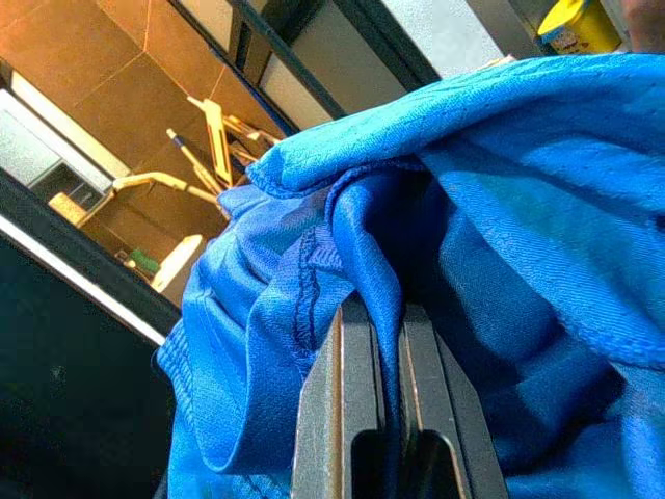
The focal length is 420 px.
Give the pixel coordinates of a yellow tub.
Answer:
[582, 26]

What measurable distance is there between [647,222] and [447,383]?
0.165 feet

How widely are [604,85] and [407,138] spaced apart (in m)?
0.038

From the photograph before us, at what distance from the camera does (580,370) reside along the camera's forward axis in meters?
0.089

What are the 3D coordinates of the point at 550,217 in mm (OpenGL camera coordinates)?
(43, 5, -84)

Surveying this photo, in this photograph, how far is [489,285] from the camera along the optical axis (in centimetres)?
9.3

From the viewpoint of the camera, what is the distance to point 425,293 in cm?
10.2

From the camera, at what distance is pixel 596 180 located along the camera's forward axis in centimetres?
8.4

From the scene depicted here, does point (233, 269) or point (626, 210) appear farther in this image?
point (233, 269)

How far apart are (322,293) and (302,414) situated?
0.033 metres

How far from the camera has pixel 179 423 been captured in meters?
0.146

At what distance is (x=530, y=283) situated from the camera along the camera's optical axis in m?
0.082

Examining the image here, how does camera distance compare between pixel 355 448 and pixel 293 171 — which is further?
pixel 293 171

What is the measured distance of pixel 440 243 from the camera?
10.1 cm

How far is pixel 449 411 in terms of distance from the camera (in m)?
0.070

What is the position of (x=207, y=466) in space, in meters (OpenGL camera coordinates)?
(-0.037, -0.065, -0.123)

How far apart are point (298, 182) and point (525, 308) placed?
0.195ft

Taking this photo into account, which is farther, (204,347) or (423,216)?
(204,347)
